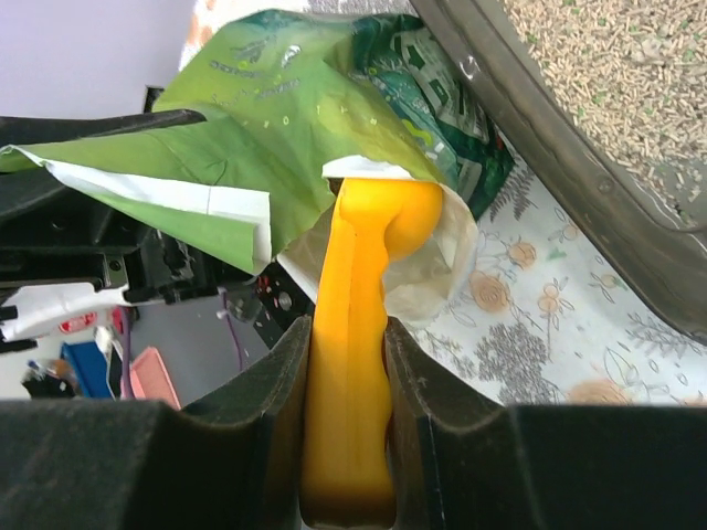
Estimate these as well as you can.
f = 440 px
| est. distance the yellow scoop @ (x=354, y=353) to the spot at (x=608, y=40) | 0.254 m |
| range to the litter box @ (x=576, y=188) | 0.201 m |
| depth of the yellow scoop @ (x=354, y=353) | 0.118 m |
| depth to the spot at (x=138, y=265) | 0.402 m |
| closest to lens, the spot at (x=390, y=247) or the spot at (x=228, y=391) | The spot at (x=228, y=391) |
